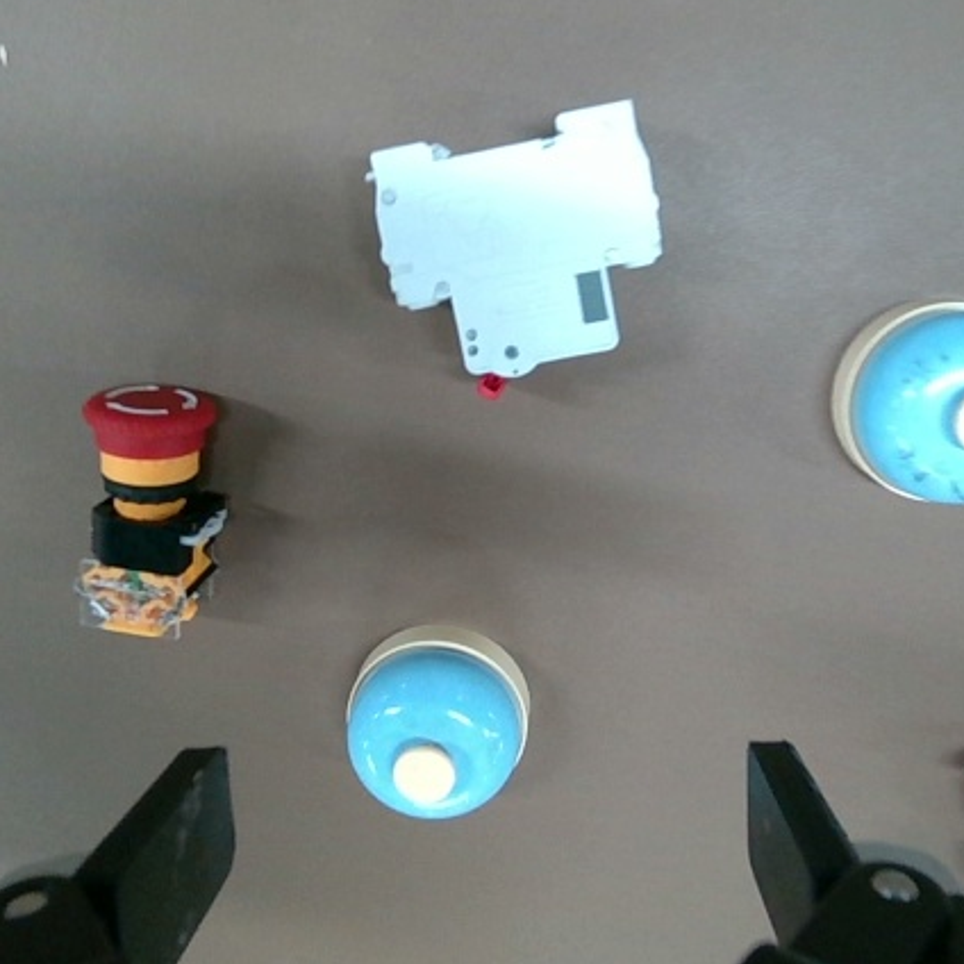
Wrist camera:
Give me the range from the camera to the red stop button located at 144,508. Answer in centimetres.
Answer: 27.3
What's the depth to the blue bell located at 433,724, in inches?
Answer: 11.0
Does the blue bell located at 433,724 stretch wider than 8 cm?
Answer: no
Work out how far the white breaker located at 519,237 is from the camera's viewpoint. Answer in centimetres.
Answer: 24.4
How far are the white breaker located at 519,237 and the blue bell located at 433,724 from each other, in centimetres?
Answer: 15.4
